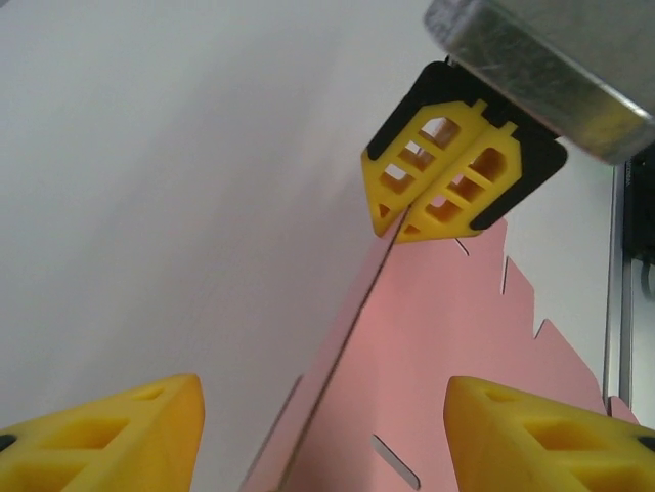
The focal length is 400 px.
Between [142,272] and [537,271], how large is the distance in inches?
13.83

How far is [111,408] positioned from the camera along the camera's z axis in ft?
0.238

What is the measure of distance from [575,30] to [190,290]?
316 millimetres

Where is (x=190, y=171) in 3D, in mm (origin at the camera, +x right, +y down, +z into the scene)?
(-130, -72, 390)

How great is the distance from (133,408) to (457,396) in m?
0.065

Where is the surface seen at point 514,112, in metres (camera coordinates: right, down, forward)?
(0.062, -0.043, 0.129)

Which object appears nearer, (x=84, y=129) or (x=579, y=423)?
(x=579, y=423)

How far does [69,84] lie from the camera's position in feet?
1.402

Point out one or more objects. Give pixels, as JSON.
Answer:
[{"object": "sheet", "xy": [440, 339]}]

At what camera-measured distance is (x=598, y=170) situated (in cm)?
42.8

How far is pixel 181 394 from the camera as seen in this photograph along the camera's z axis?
8.0 centimetres

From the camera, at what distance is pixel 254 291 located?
340mm

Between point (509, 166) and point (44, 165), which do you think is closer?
point (509, 166)

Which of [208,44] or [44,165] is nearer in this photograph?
[44,165]

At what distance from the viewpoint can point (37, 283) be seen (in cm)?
32.8

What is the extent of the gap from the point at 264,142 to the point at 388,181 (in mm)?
277

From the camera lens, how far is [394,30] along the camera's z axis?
51.0cm

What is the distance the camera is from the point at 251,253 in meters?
0.356
